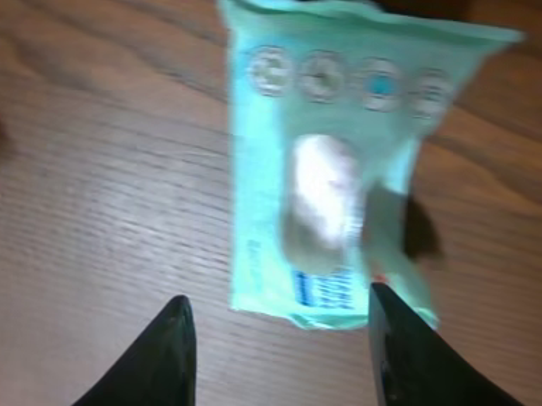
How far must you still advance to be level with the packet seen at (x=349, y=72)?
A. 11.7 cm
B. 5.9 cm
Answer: B.
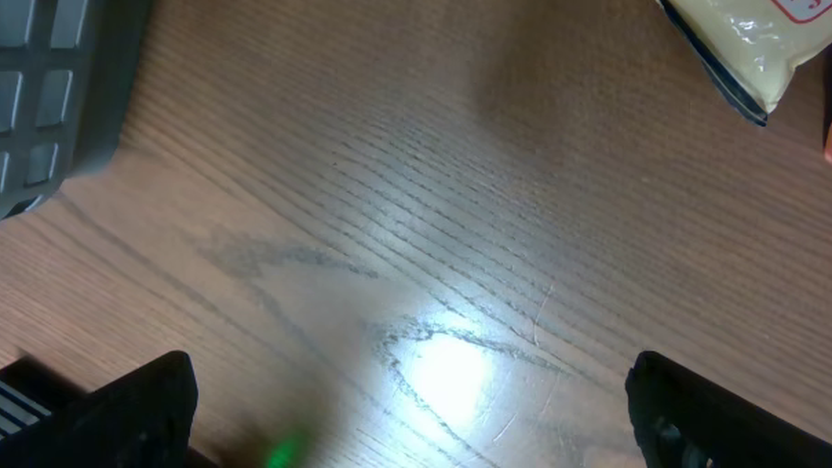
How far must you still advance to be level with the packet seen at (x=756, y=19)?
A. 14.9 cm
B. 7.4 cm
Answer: B.
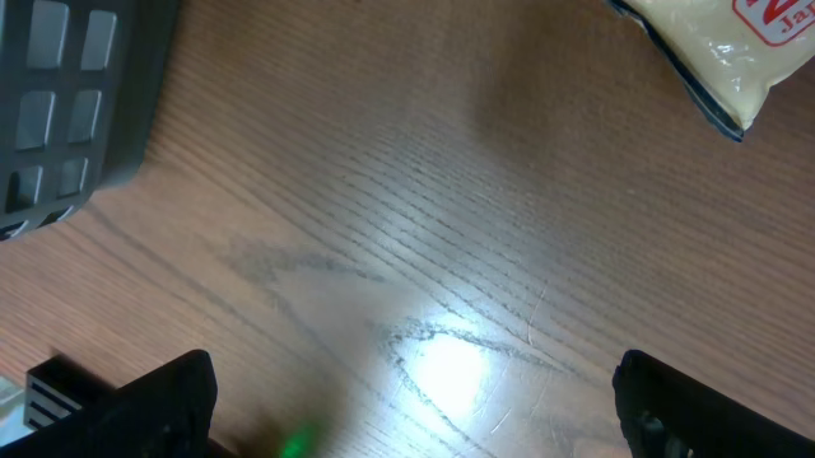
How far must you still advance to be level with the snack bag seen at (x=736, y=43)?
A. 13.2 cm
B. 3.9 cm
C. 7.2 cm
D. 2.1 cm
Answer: C.
